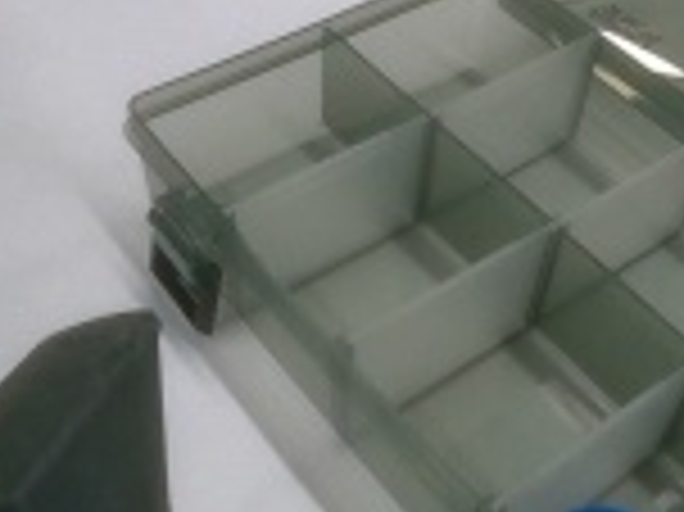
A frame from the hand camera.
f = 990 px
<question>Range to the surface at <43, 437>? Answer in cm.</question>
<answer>7.3 centimetres</answer>
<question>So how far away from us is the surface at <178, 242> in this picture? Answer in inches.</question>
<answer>9.8 inches</answer>
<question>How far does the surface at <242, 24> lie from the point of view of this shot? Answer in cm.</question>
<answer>35.7 centimetres</answer>
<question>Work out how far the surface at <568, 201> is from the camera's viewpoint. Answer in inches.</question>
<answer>11.8 inches</answer>
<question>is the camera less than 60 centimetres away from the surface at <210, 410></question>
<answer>yes</answer>
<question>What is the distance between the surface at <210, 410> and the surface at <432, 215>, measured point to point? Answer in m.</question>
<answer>0.086 metres</answer>
